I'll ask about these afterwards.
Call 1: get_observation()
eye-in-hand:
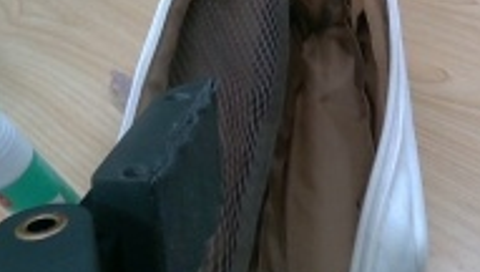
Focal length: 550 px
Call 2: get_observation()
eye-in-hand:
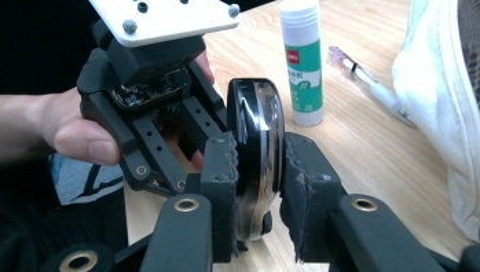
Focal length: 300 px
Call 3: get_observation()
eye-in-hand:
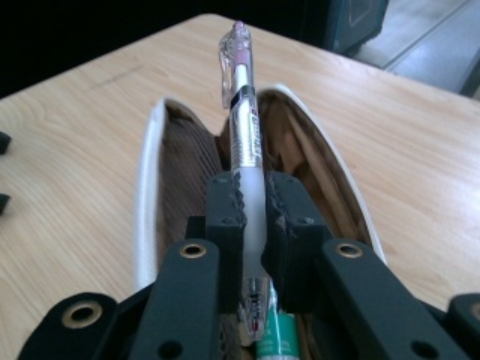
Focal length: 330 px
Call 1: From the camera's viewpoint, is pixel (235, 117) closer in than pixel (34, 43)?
Yes
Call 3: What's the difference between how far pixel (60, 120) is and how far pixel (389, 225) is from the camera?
0.109 m
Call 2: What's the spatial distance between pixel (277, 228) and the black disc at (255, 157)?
0.104 m
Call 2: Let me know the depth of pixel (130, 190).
0.238 m
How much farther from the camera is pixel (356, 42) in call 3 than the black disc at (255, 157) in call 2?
1.625 m
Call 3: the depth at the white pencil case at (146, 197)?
0.154 m
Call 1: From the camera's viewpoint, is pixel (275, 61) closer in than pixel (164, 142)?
No
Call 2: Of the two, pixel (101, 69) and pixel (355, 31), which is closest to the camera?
Pixel (101, 69)
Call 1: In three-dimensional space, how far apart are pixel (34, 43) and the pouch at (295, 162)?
0.257 m
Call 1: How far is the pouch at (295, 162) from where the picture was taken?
0.266 m
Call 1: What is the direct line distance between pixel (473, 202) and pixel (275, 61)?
0.113 m
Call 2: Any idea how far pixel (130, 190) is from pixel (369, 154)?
0.184 m
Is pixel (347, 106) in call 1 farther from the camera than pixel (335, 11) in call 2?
No
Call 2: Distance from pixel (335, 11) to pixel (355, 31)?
0.077 m
